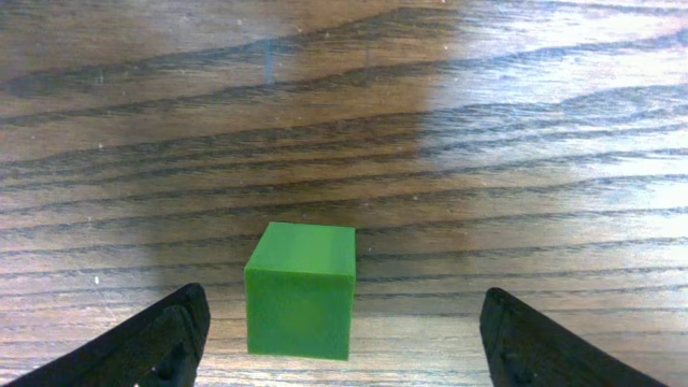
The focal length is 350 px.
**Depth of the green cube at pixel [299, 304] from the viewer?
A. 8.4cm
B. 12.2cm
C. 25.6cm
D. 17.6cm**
A

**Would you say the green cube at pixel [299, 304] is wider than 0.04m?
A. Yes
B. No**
B

